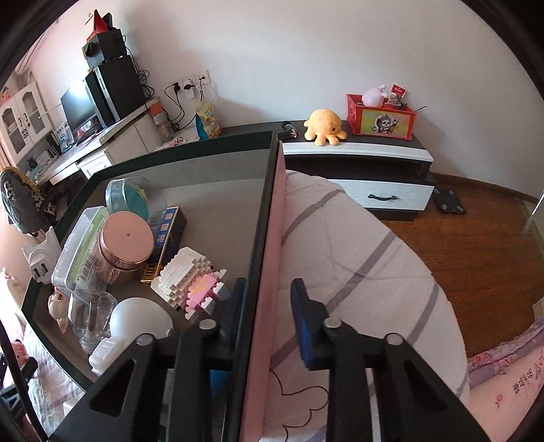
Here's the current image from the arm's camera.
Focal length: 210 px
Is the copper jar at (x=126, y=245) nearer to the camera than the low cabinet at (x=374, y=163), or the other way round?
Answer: The copper jar
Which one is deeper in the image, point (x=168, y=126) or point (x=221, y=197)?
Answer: Point (x=168, y=126)
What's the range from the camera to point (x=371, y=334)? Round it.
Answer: 11 cm
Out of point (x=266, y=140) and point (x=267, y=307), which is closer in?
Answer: Point (x=267, y=307)
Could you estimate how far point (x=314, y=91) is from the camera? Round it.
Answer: 90 cm
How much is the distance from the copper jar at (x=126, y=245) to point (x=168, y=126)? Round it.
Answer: 124 cm
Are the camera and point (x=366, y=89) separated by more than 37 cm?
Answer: Yes
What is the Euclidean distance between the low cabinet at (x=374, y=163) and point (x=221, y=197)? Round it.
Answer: 90 cm
